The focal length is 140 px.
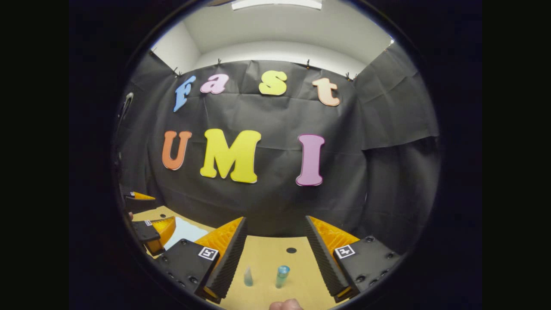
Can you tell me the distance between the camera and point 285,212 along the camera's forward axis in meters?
0.789

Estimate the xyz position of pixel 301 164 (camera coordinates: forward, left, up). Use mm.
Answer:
(785, -164, 27)

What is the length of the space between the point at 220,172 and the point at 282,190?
0.376 m

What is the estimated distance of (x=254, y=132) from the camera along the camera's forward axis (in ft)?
2.617

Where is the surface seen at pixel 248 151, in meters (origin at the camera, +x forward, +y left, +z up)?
(0.792, 0.135, 0.110)

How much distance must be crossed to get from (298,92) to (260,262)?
1169 millimetres

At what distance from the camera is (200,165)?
801mm

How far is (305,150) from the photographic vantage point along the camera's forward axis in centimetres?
79.0

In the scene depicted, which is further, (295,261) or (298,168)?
(298,168)

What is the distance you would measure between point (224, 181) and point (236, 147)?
24.1cm

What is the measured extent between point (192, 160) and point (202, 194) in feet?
0.847

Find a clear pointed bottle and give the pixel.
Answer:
(248, 277)

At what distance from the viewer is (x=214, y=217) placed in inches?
31.57

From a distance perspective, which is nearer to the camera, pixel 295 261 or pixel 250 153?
pixel 295 261

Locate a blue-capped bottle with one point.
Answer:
[282,276]

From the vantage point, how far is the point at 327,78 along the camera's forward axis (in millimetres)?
878

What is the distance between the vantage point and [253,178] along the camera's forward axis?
78.7cm

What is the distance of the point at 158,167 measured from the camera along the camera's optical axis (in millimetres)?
830
